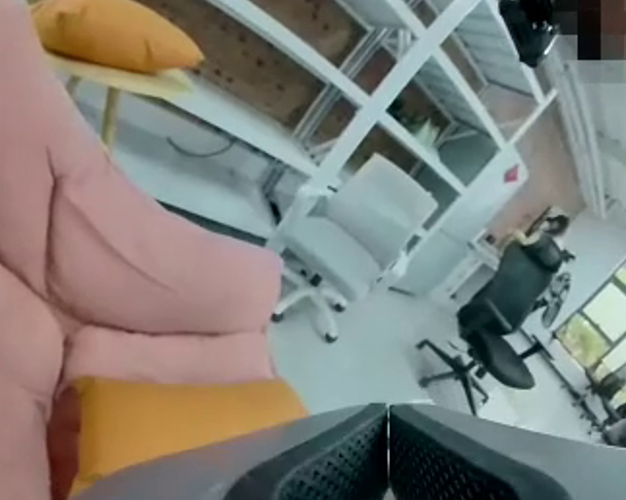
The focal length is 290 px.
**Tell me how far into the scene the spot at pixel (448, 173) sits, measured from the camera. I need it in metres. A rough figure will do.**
1.74 metres

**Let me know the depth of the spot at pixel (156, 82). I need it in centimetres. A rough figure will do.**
60 centimetres

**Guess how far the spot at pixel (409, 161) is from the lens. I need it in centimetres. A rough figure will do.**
229 centimetres

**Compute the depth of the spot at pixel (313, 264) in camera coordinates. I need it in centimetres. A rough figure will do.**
125 centimetres

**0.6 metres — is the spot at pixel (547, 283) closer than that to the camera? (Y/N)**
N

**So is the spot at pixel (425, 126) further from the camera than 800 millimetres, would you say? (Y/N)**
Y

